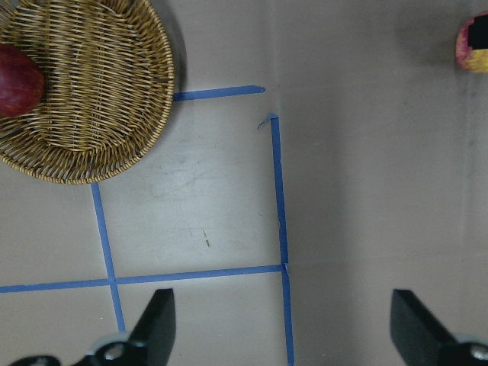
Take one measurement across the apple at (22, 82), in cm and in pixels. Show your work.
Real size: about 6.7 cm
Edges: (22, 52), (22, 114)
Size in pixels = 114 - 52 = 62 px
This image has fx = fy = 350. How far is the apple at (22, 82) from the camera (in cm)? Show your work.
Distance from the camera = focal length * real size / size in pixels = 350 * 6.7 / 62 = 37.8 cm
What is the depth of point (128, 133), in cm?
43.1
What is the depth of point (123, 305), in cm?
49.4
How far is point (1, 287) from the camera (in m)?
0.486
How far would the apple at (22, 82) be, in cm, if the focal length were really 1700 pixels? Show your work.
Distance from the camera = focal length * real size / size in pixels = 1700 * 6.7 / 62 = 183.7 cm
